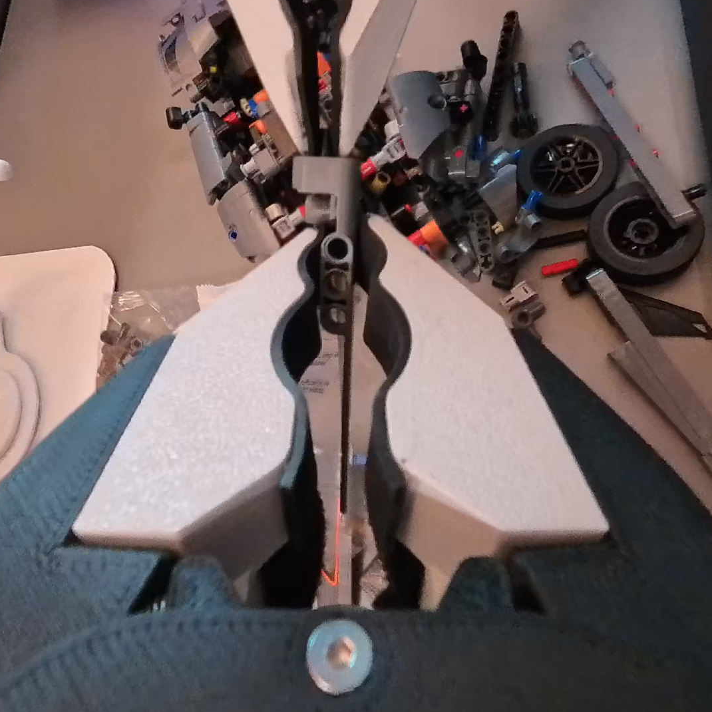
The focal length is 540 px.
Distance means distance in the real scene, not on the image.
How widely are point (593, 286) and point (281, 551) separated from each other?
180 millimetres

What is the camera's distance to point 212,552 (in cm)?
6.8

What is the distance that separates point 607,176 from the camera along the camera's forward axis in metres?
0.226

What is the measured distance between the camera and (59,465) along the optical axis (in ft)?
0.240

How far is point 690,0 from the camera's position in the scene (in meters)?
0.226

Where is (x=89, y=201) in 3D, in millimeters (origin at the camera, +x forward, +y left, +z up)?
(359, 188, 111)

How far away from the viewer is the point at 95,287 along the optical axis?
1.118ft

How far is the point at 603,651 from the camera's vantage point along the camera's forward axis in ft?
0.178

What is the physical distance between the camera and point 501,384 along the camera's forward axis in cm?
8.6

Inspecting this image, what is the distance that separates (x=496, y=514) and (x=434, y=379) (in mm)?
24

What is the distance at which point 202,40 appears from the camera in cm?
28.0

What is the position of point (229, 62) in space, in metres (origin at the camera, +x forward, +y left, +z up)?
(0.280, 0.072, 0.167)

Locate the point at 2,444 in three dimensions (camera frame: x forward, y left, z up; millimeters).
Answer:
(335, 218, -51)

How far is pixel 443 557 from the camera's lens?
7.4cm
